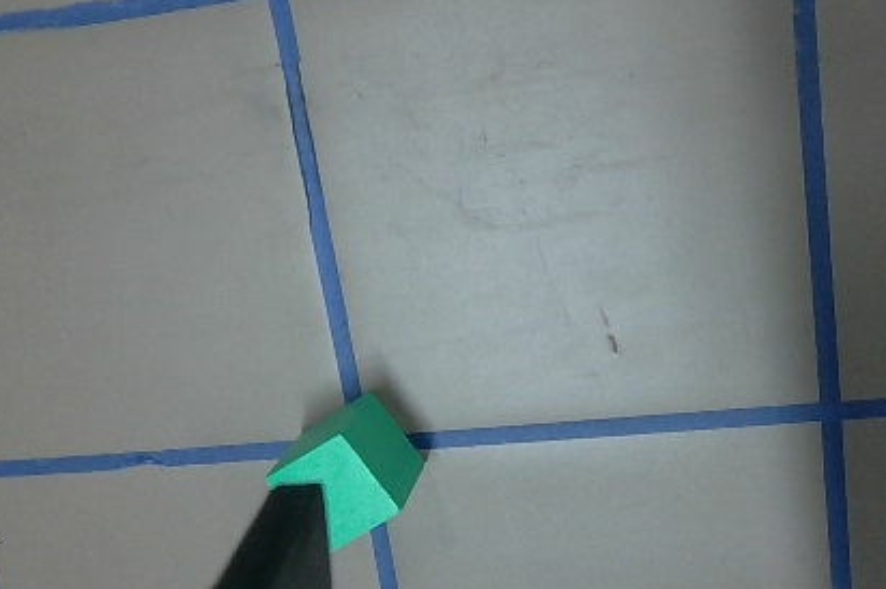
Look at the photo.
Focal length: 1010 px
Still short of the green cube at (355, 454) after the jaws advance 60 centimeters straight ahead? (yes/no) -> no
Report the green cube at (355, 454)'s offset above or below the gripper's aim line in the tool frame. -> 11.8 centimeters down
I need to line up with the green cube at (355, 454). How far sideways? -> 11.1 centimeters left
